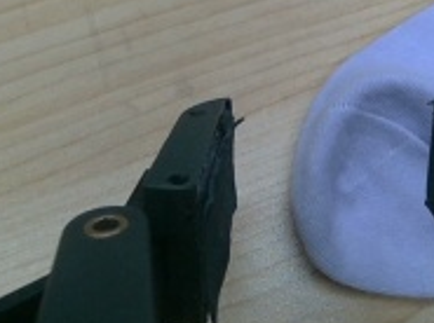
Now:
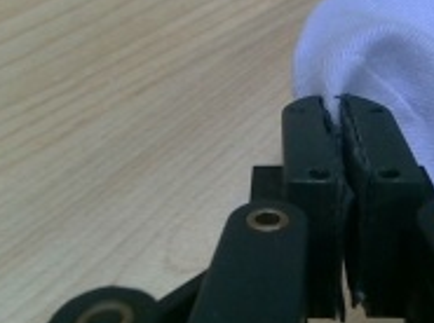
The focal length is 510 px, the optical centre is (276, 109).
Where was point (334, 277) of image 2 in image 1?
on the gripper
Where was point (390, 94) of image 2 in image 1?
moved
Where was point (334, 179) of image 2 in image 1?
on the gripper
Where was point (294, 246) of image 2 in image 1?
on the gripper
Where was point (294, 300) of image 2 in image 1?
on the gripper
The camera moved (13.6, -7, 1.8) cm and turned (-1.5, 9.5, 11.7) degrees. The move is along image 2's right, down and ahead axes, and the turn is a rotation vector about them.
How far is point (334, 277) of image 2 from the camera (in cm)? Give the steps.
In image 1: it moves with the camera, so can't triangulate
Estimated depth ~ 7.8 cm
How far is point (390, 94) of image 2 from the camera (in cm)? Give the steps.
In image 1: it moved, so can't triangulate
Estimated depth ~ 11.2 cm
